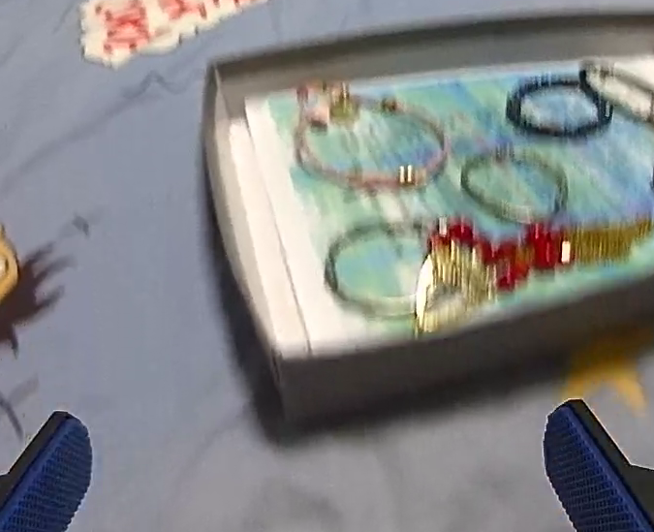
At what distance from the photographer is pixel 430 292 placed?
20.6 centimetres

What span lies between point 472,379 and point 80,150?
0.705 feet

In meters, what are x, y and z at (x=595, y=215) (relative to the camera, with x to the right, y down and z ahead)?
(0.113, -0.021, 0.233)

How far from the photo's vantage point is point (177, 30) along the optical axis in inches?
14.75

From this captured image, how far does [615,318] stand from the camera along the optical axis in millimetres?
179

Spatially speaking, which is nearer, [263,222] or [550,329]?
[550,329]

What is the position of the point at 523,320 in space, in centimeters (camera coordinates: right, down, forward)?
(5.5, 1.5, 16.1)

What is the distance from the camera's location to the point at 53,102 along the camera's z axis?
0.313m

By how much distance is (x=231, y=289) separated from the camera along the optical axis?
0.211 metres

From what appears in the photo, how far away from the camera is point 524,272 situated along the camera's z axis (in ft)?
0.686

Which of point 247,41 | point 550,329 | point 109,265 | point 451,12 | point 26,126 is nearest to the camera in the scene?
point 550,329

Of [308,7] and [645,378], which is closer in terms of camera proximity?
[645,378]

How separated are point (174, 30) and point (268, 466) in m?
0.315

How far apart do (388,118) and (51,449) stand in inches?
9.23

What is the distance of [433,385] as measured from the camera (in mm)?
174

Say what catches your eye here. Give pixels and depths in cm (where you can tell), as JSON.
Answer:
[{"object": "pink cord bracelet", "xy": [369, 145]}, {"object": "shallow grey tray", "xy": [513, 324], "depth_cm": 16.1}]

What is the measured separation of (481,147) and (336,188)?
2.91 inches

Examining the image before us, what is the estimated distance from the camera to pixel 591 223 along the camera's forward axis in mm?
229
